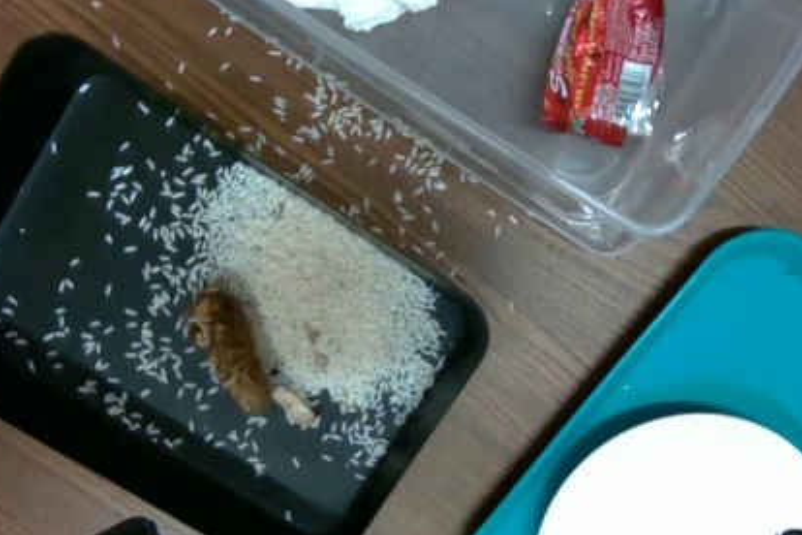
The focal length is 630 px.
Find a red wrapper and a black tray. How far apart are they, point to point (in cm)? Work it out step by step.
Red wrapper: pixel (607, 59), depth: about 32.1 cm
Black tray: pixel (12, 221), depth: about 34.0 cm
Offset in the image plane: about 33.0 cm
Depth offset = 34.0 - 32.1 = 1.9 cm
Total distance = sqrt(offset in the image plane^2 + depth offset^2) = sqrt(33.0^2 + 1.9^2) = 33.1 cm
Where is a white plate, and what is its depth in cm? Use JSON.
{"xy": [671, 510], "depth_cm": 38.7}
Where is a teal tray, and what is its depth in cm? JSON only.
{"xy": [773, 347], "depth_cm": 37.8}
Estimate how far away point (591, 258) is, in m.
0.365
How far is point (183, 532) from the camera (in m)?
0.372
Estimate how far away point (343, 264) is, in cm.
35.2
